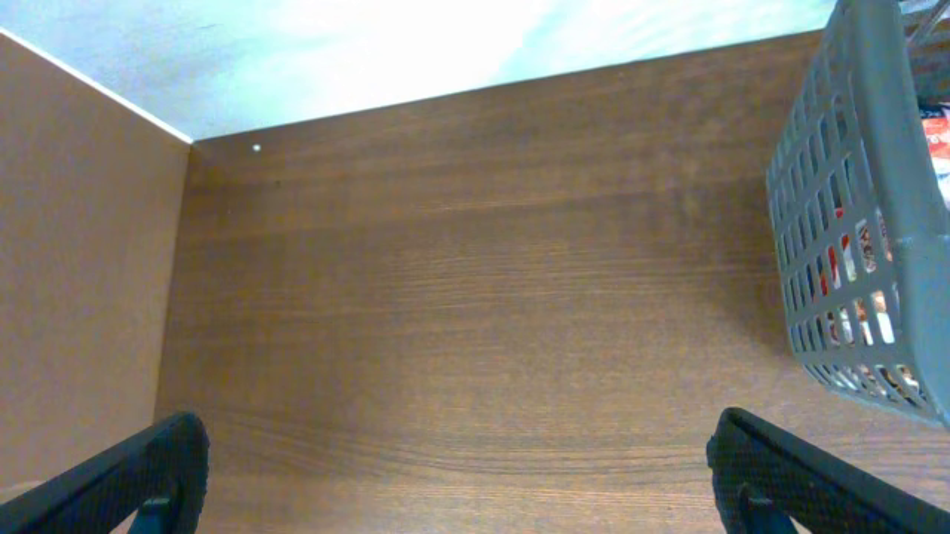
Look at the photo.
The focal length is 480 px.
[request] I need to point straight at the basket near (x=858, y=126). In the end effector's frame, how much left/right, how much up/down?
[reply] 16.8 cm right and 3.6 cm up
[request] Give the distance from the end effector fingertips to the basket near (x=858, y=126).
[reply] 22.4 cm
